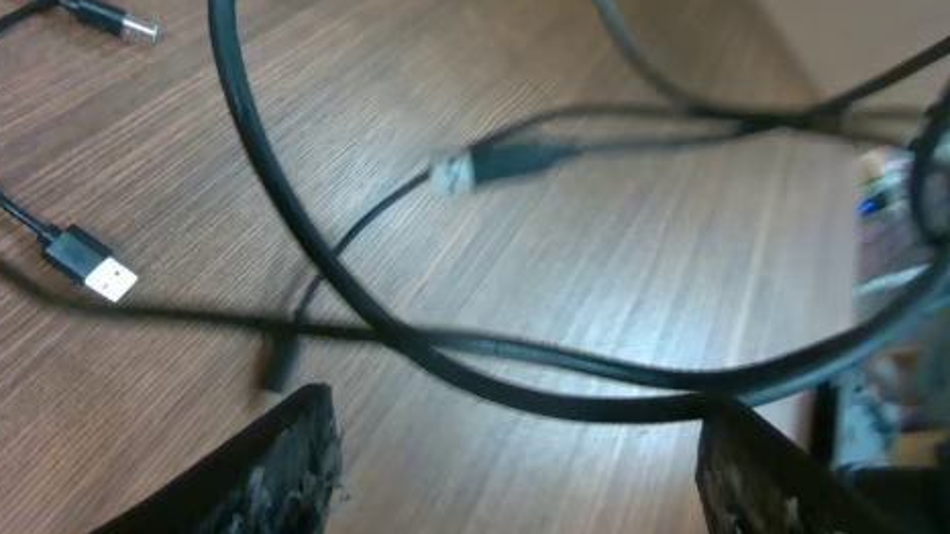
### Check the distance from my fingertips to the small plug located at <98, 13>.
269mm

